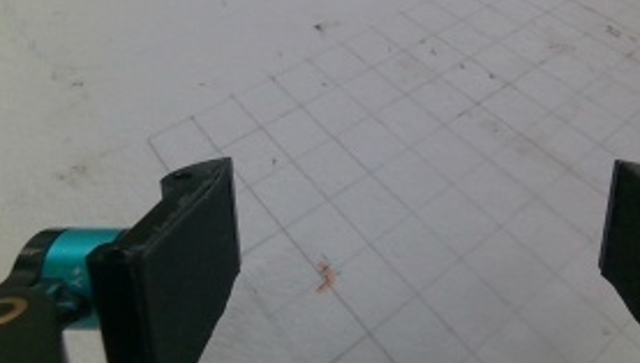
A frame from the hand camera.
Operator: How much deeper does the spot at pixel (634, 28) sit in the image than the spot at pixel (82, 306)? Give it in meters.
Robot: 0.158 m
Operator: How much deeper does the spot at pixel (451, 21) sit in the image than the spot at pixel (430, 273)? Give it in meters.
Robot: 0.090 m
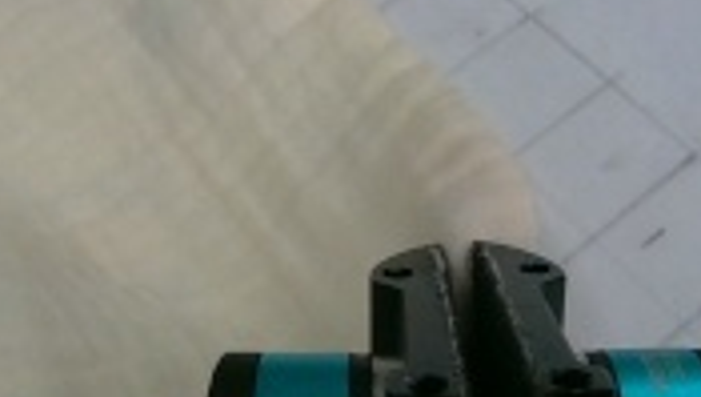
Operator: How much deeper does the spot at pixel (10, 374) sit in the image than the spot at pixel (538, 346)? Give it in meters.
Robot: 0.032 m
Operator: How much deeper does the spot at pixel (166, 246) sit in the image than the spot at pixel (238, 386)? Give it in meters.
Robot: 0.046 m
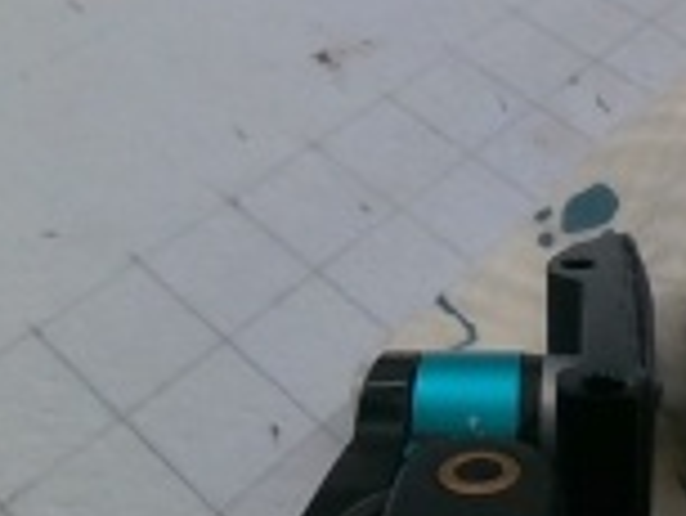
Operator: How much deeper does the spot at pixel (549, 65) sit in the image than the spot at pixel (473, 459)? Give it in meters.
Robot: 0.137 m
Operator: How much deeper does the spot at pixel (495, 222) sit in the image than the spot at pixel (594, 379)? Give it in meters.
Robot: 0.103 m
